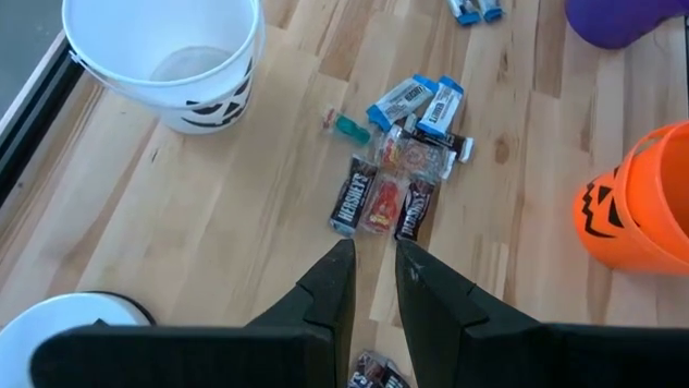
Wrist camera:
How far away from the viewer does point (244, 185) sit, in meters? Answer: 0.36 m, roughly.
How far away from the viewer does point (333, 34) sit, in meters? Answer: 0.43 m, roughly.
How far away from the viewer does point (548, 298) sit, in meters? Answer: 0.37 m, roughly.
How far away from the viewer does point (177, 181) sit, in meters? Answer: 0.36 m, roughly.
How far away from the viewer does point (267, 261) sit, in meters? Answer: 0.35 m, roughly.
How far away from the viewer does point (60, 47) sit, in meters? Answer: 0.37 m, roughly.
